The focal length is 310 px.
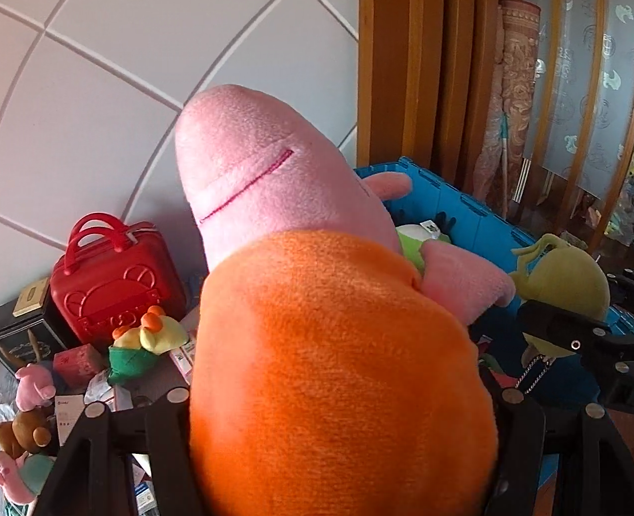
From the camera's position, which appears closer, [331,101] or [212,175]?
[212,175]

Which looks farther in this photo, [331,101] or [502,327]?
[331,101]

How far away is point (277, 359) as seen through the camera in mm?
63

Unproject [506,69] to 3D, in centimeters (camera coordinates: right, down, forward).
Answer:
(67.7, -69.3, 81.5)

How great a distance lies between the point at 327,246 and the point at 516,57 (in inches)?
48.36

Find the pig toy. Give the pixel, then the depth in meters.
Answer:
(288, 196), 0.088 meters

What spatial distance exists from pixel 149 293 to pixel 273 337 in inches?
24.62

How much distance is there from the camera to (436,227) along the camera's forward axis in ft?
1.645

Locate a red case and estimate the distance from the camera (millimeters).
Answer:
(113, 286), 533 millimeters

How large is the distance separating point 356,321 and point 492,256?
1.530 feet

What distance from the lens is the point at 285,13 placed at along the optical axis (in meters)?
0.553

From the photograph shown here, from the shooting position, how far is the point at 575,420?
2.39 inches

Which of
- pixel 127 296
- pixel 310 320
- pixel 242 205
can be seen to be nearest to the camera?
pixel 310 320

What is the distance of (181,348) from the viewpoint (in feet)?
1.850

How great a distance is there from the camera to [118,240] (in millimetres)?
529

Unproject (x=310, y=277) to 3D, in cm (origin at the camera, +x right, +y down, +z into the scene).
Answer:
(-0.2, 0.5, 7.4)

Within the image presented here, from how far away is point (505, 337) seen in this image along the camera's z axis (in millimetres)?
446

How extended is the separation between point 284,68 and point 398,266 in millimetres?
726

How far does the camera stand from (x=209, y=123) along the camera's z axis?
95mm

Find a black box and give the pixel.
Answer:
(18, 331)
